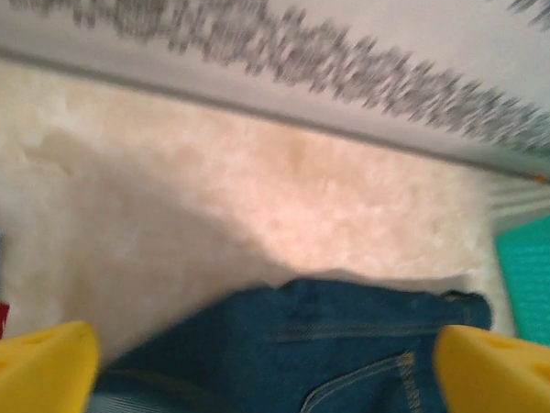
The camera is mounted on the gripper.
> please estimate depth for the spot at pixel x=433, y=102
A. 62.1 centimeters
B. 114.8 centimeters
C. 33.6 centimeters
C
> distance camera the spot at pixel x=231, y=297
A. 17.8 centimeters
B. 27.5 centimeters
B
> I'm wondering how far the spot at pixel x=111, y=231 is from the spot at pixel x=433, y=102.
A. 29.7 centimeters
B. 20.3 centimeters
A
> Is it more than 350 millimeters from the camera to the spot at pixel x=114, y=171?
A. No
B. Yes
A
